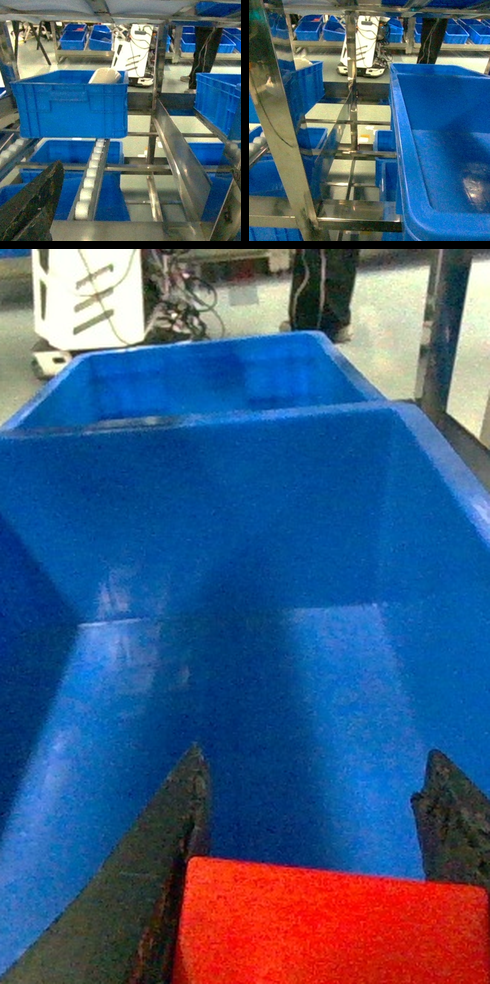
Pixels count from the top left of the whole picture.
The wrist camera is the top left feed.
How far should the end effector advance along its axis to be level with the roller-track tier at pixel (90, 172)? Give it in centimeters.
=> 27.8
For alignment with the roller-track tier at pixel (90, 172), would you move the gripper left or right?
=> left
